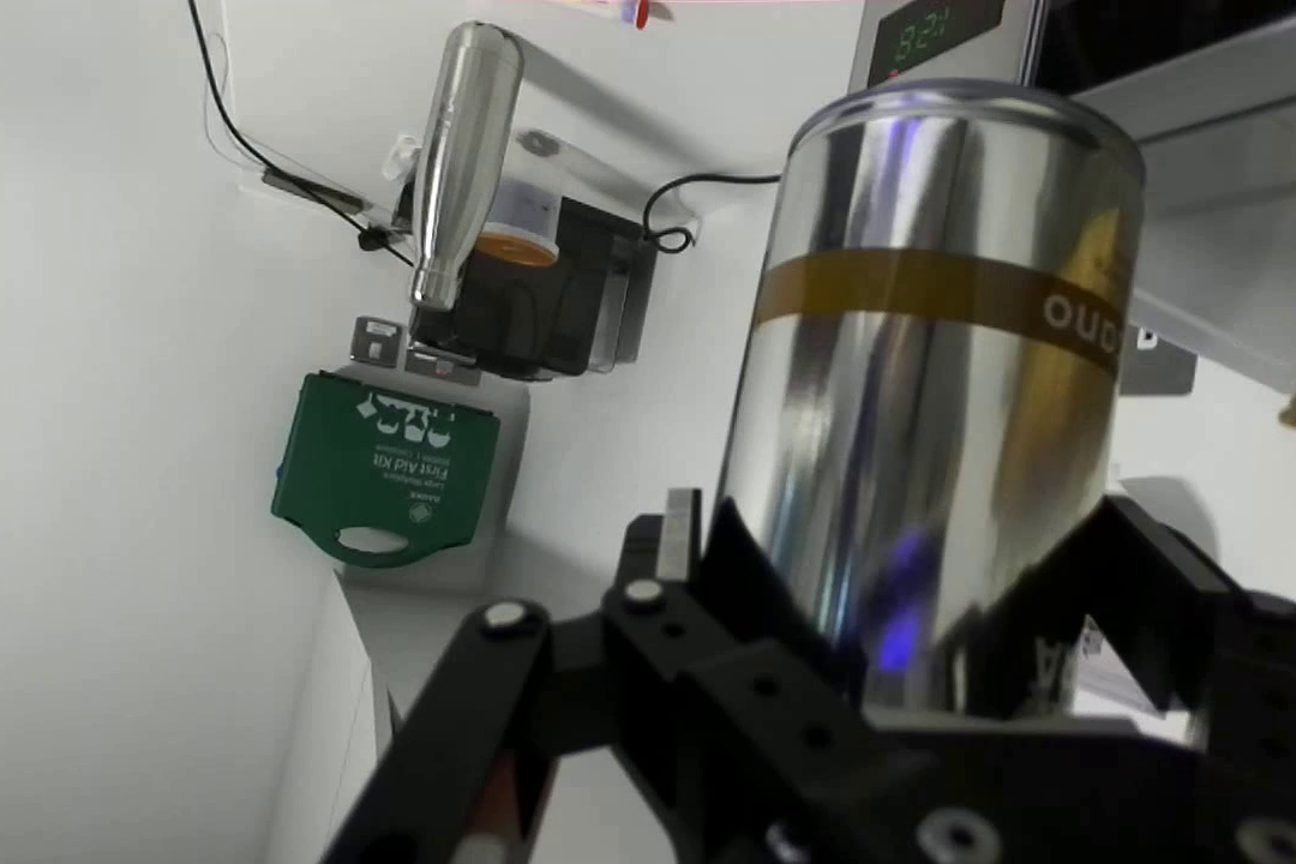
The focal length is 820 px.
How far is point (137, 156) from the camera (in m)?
1.402
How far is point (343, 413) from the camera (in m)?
1.495
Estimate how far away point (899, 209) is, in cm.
13.6
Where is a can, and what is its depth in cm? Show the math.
Pixel: (930, 397)
Opposite edges: (745, 355), (1112, 431)
Size in pixels = √((1112 - 745)² + (431 - 355)²) = 375 px
True size ≈ 6.5 cm
Depth = focal length × true size / size in pixels = 820 × 6.5 / 375 = 14.2 cm
